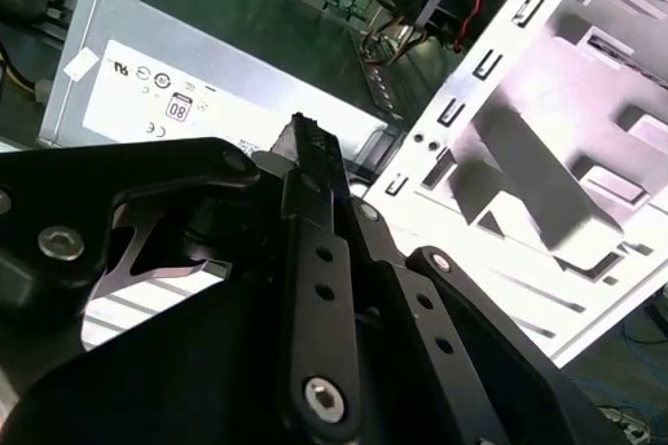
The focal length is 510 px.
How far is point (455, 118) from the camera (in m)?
0.198
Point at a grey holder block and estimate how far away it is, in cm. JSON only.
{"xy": [579, 233], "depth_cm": 25.6}
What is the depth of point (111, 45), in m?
0.203
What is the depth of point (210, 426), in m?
0.062
